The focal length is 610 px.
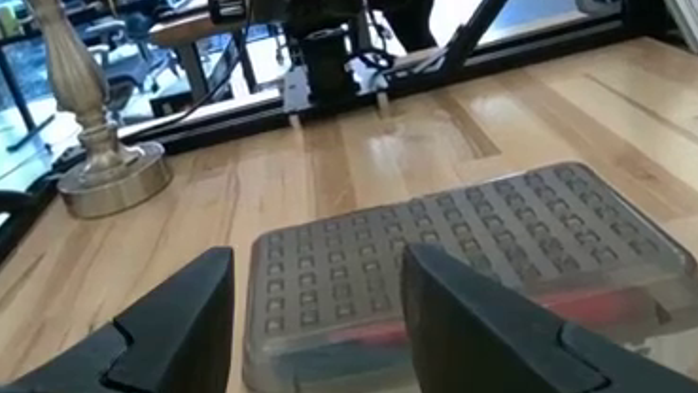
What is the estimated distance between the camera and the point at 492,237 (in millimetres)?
324

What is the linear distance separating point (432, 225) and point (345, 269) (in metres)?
0.057

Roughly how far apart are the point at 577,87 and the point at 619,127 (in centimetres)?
11.9

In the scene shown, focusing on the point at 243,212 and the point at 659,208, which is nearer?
the point at 659,208

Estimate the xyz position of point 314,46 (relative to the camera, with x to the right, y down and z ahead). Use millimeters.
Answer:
(-42, -178, 720)

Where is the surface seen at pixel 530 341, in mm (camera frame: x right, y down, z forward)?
(20, 16, 74)

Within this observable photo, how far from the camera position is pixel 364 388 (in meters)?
0.274

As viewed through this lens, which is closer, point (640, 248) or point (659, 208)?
point (640, 248)

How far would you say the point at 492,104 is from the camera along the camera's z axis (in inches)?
26.11

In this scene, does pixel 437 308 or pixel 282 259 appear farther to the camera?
pixel 282 259

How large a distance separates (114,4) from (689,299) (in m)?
3.974

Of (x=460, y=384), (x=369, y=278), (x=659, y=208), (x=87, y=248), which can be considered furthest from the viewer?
(x=87, y=248)

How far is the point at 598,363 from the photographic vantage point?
0.226ft

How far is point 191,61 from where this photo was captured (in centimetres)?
195.0

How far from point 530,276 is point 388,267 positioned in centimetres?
6.7

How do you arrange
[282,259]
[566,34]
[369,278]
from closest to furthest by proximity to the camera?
[369,278] < [282,259] < [566,34]

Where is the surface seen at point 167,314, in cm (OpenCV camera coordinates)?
(-2.3, 1.5, 7.5)

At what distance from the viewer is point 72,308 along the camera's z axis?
470mm

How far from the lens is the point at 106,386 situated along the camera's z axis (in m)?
0.058

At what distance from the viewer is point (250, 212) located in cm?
55.8

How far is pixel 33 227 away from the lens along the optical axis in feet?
2.095

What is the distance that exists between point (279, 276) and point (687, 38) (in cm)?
55.9

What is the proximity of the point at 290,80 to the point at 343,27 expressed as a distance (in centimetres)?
13.0
